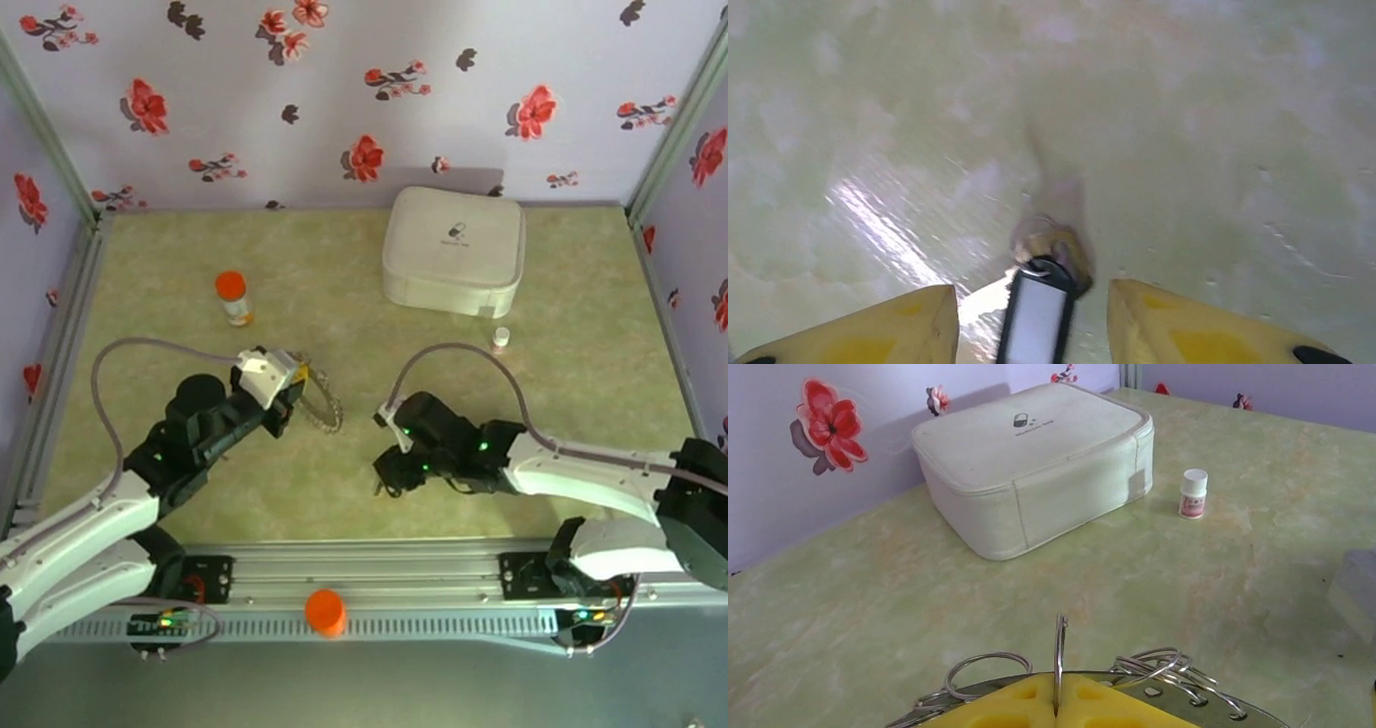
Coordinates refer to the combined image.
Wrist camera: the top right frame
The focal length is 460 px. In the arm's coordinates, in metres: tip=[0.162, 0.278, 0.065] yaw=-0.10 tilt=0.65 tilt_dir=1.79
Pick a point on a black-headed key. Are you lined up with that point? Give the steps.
Black-headed key: pixel (1034, 336)
Going straight down, the gripper lands at: (1070, 270)
Error right in the picture: about -0.012 m
Error up in the picture: about -0.020 m
Picture right, in the arm's axes = (cos(yaw), sin(yaw)) = (cos(-0.10), sin(-0.10)) = (0.995, -0.100)
Picture up, in the arm's axes = (-sin(yaw), cos(yaw)) = (0.100, 0.995)
Move = error right * picture right + error up * picture up = -0.012 * (0.995, -0.100) + (-0.020) * (0.100, 0.995) = (-0.014, -0.019) m
Goal = tip + move = (0.162, 0.278) + (-0.014, -0.019) = (0.148, 0.259) m
Distance to move = sqrt((-0.014)^2 + (-0.019)^2) = 0.024 m
Lined up (within 0.02 m)? 0.024 >= 0.02, so no
